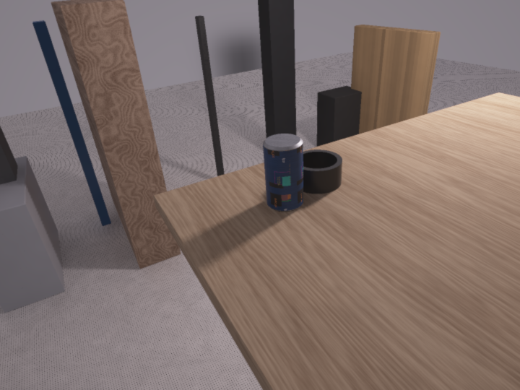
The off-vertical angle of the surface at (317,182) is 0°.
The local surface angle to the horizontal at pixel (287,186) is 90°.
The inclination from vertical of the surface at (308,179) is 0°.
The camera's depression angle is 30°.
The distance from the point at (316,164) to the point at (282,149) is 188 mm.
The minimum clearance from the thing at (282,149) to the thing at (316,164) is 18 mm.
